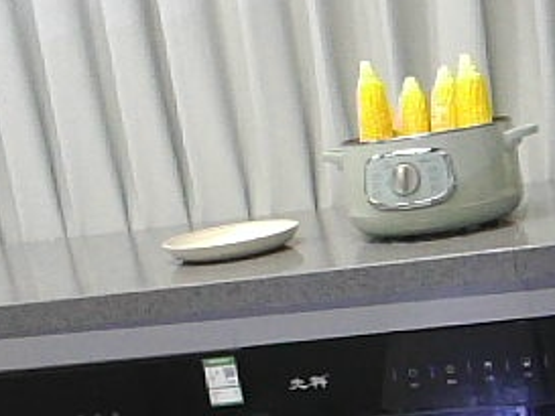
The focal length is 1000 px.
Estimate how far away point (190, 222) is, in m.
1.988
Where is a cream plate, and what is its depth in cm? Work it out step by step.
Position in the image: (238, 240)
Edge pixels: (170, 251), (294, 230)
Span in the image = √((294 − 170)² + (251 − 230)²) = 126 px
Physical span ≈ 19.0 cm
Distance from the camera = focal length × physical span / span in the image = 1000 × 19.0 / 126 = 150.8 cm
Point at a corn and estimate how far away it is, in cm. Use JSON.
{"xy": [373, 104], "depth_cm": 140.7}
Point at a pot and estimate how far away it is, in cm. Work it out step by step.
Position in the image: (450, 179)
Edge pixels: (346, 193), (517, 167)
Span in the image = √((517 − 346)² + (193 − 167)²) = 173 px
Physical span ≈ 23.2 cm
Distance from the camera = focal length × physical span / span in the image = 1000 × 23.2 / 173 = 134.1 cm
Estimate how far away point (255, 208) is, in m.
1.961
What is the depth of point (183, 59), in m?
1.832
